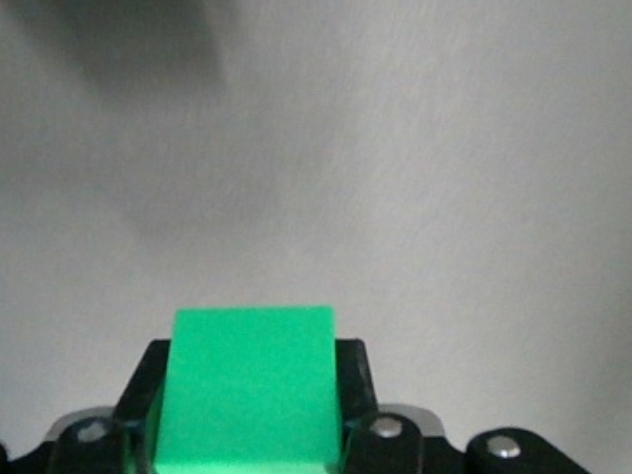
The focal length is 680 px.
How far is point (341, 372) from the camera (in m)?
0.141
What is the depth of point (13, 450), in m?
0.335
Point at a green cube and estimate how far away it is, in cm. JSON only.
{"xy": [250, 415], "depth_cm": 12.9}
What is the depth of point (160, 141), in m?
0.205
